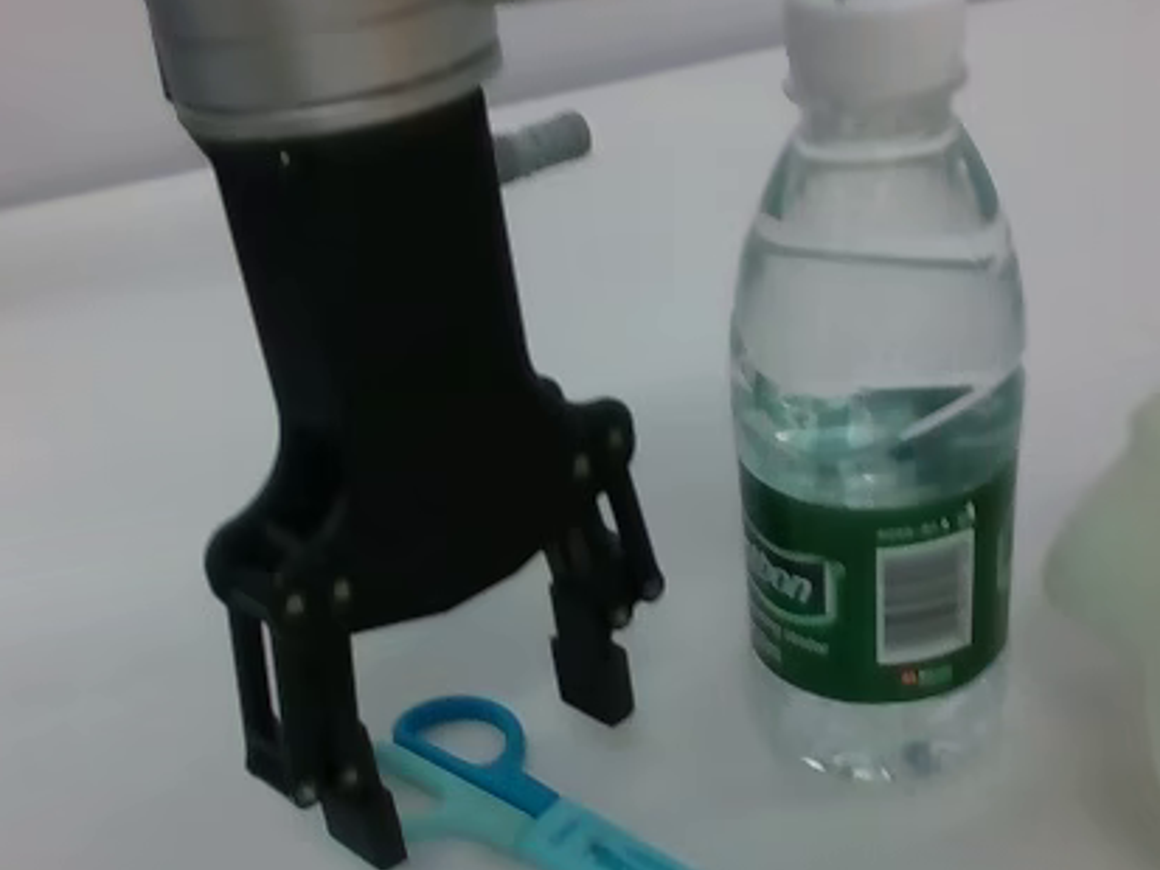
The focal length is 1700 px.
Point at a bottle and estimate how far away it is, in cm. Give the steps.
Position in the image: (877, 329)
Edges: (734, 366), (1020, 366)
Span in the image = 1020 − 734 = 286 px
Real span ≈ 5.6 cm
Depth = focal length × real span / span in the image = 1700 × 5.6 / 286 = 33.3 cm
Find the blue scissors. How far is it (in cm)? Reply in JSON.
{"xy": [490, 801], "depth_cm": 39.5}
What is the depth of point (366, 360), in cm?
29.9
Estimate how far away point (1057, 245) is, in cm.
59.4
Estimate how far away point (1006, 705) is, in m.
0.41
